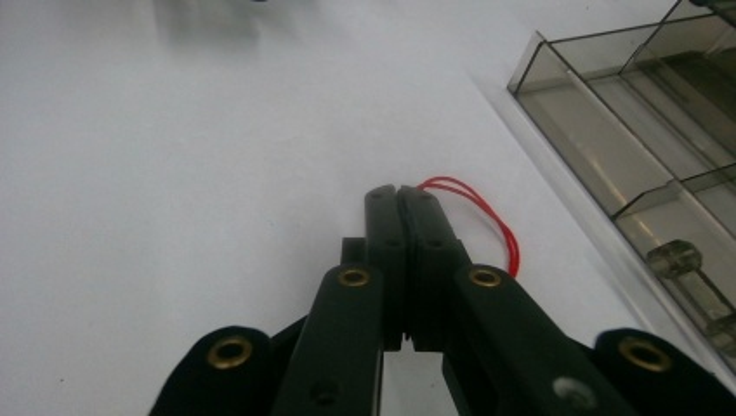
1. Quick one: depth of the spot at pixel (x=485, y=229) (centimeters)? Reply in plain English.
Close to 13.6cm.
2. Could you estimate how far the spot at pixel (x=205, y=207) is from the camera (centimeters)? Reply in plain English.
Looks like 12.9cm.
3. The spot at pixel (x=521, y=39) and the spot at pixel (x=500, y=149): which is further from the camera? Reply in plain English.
The spot at pixel (x=521, y=39) is more distant.
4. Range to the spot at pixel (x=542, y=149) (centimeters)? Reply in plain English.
16.2cm.
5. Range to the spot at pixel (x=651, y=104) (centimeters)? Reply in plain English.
18.8cm or so.
